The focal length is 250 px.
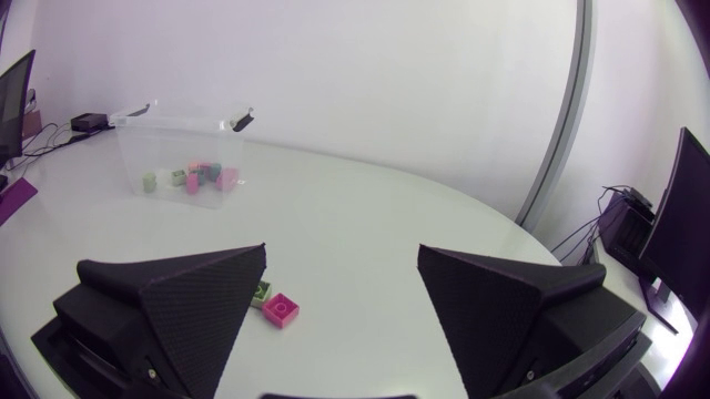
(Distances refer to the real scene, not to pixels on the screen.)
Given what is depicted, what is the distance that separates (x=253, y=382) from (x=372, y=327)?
161 millimetres

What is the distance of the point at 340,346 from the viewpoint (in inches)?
9.90

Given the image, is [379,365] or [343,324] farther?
[343,324]

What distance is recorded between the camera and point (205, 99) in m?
0.738

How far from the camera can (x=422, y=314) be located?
30.9 centimetres

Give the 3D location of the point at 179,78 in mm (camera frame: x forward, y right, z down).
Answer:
(704, -597, -392)

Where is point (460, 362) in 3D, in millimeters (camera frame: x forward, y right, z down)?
(64, 40, 61)

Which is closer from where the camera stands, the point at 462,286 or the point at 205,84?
the point at 462,286

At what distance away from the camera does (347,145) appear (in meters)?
0.786

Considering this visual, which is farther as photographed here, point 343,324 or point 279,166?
point 279,166

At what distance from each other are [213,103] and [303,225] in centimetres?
59.3

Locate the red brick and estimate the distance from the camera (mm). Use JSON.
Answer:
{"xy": [281, 308], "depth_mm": 270}

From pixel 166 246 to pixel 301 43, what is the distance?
2.069ft

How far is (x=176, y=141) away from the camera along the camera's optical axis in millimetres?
352

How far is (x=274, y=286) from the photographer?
1.030ft

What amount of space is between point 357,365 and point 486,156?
2.521 feet

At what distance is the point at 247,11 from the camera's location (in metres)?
0.601

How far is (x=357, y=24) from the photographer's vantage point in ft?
2.018
